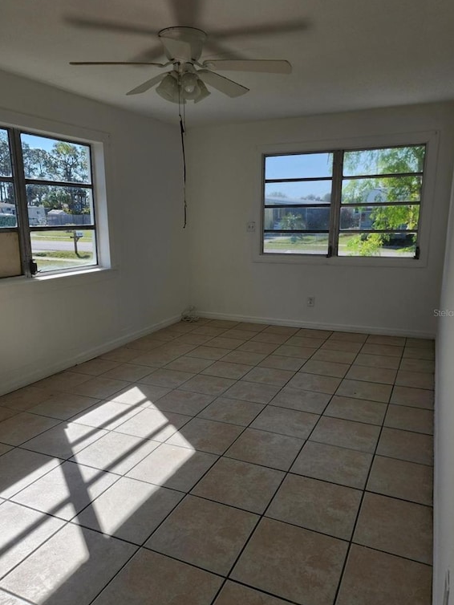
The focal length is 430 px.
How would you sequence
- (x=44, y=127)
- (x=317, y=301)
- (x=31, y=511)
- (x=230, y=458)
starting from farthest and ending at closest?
(x=317, y=301) > (x=44, y=127) > (x=230, y=458) > (x=31, y=511)

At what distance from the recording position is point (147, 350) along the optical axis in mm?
4387

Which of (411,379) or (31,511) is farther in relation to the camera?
(411,379)

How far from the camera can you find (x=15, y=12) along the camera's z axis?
2.25 metres

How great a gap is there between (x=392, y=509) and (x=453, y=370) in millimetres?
746

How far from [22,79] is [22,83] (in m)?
0.03

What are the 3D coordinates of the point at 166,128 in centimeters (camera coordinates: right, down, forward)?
(-70, -199, 502)

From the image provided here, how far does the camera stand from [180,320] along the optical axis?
5558mm

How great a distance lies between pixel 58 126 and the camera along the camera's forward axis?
3585 millimetres

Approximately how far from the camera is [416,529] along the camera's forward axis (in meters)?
1.87

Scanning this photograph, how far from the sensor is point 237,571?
1.65 metres

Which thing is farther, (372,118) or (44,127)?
(372,118)

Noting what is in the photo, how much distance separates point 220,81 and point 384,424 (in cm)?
240

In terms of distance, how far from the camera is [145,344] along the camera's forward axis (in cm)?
458

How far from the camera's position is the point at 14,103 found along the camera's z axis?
321 cm

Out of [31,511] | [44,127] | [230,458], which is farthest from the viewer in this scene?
[44,127]

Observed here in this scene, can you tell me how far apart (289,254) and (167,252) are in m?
1.45

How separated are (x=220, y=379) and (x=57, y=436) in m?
1.39

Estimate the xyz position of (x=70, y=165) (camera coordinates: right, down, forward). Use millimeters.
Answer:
(-1401, -1226, 3892)

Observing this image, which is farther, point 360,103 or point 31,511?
point 360,103

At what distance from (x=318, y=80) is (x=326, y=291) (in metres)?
2.30

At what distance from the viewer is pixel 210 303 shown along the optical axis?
5.69 m

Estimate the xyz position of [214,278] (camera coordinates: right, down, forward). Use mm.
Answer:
(-162, -313, 5593)
